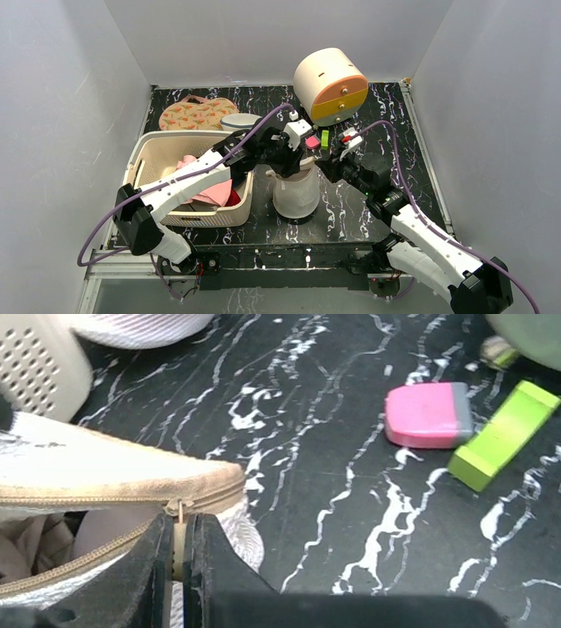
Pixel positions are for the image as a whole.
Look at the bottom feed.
<question>How far should the jaws open to grab the green block near x=507, y=434? No need to be exact.</question>
<answer>26 mm</answer>
<question>how long is the green block near x=507, y=434 actually, not in the image
No need to be exact.</question>
<answer>80 mm</answer>
